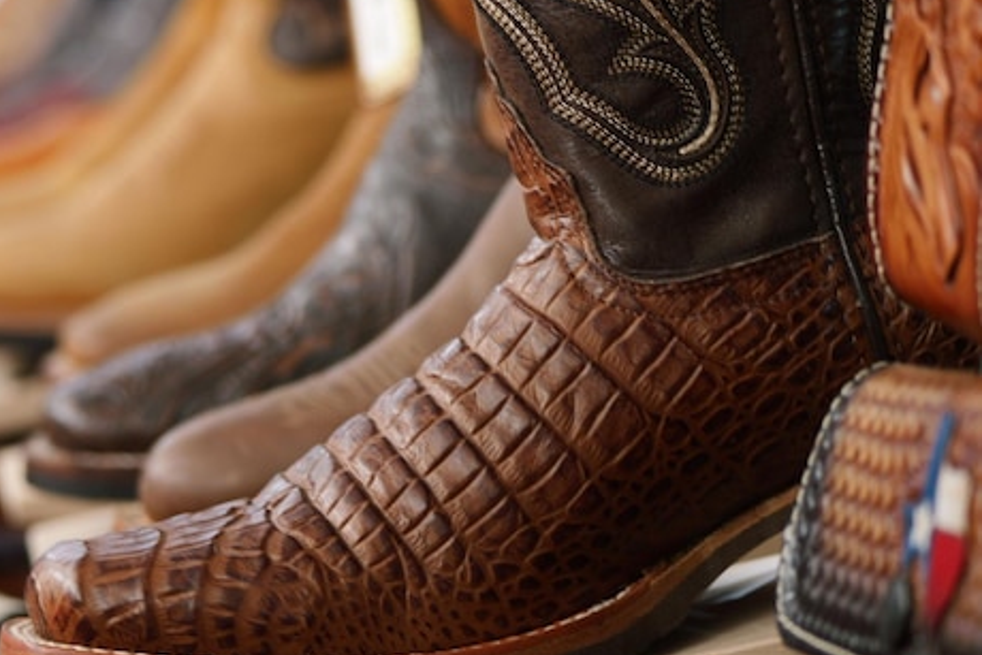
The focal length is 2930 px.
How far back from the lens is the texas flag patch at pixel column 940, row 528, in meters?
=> Its depth is about 0.632 m.
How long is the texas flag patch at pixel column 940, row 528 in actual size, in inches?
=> Maybe 1.8 in.
